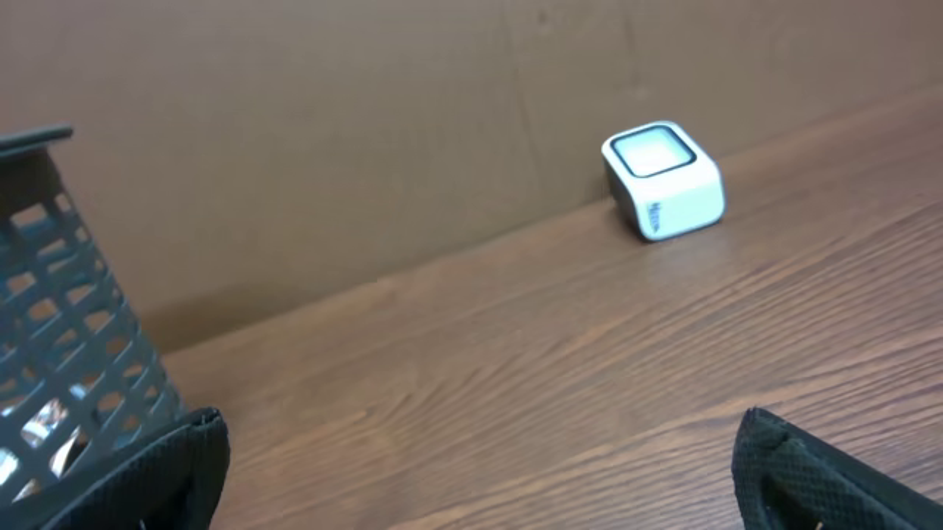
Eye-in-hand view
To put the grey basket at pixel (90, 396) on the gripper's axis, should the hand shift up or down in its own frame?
Down.

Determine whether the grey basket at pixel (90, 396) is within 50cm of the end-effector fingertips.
Yes.

